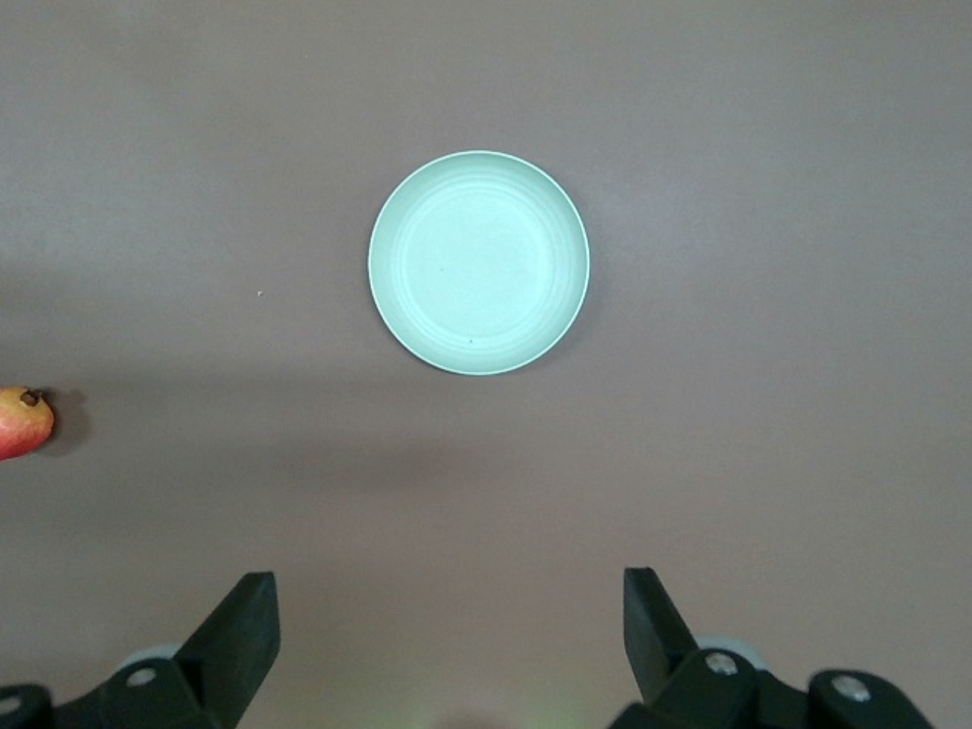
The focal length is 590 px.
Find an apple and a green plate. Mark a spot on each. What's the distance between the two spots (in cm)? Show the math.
Apple: pixel (25, 413), depth ≈ 60.2 cm
Green plate: pixel (477, 257), depth ≈ 61.4 cm
Gap in the image plane ≈ 49.6 cm
Depth gap = 61.4 − 60.2 = 1.2 cm
Total distance = √(gap in the image plane² + depth gap²) = √(49.6² + 1.2²) = 49.6 cm
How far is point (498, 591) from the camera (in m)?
0.668
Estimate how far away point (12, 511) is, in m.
0.666
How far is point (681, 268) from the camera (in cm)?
61.4
